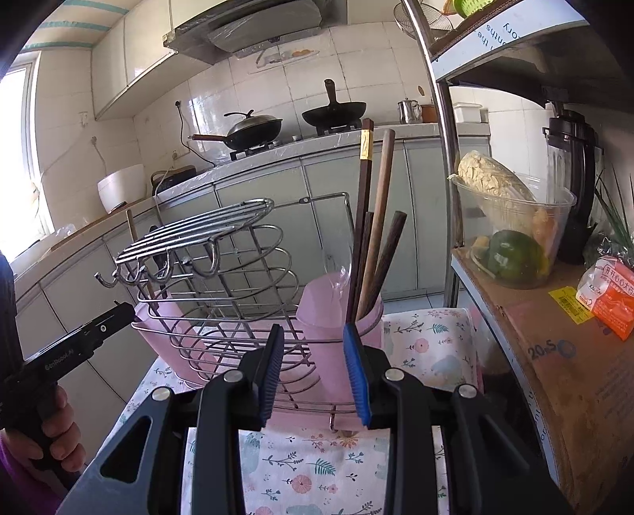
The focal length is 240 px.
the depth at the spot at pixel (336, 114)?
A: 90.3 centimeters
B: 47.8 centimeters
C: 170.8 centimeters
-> A
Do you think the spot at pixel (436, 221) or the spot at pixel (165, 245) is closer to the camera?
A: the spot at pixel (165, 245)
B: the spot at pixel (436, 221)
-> A
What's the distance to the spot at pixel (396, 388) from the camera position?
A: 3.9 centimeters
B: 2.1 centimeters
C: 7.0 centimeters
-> C
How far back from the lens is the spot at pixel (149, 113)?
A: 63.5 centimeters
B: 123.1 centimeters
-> B
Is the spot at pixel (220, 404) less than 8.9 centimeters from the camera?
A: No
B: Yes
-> B
